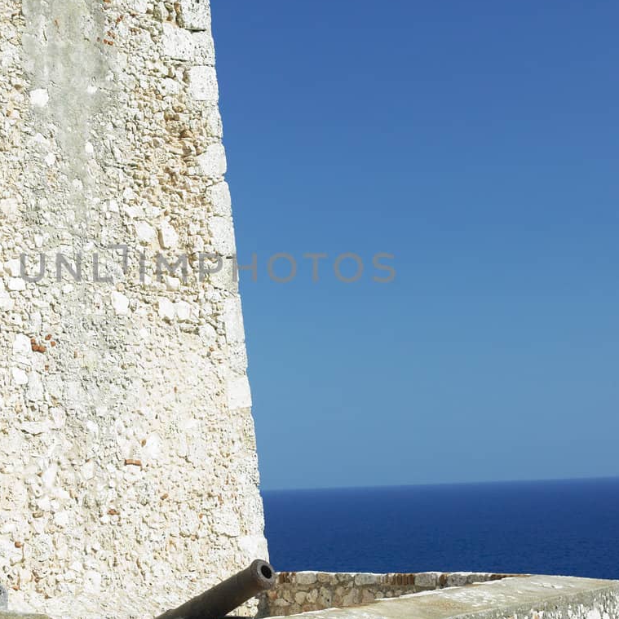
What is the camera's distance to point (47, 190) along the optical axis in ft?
33.2

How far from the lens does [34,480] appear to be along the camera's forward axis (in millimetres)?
9796

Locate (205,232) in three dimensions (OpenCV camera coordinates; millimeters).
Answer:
(-848, -629, 11446)

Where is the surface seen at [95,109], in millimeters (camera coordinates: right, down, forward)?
(-1613, -1504, 10530)

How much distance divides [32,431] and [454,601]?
3.32 metres

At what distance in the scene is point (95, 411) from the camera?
10.3 meters

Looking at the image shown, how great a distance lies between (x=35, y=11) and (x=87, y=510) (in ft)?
11.9

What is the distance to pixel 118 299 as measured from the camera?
10613 millimetres

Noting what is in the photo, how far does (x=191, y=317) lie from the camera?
11235 millimetres

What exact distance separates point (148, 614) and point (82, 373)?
6.08 ft

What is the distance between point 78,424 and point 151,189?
2.01 meters

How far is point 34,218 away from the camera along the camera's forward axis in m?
10.00

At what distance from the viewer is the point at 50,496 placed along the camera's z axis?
991 centimetres

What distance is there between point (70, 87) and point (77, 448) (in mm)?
2659

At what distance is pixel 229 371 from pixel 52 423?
6.48 feet

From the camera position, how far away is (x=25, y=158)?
32.6 feet

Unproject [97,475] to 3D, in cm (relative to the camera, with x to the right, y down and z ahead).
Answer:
(-155, 121, 1027)

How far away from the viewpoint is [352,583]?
10925mm
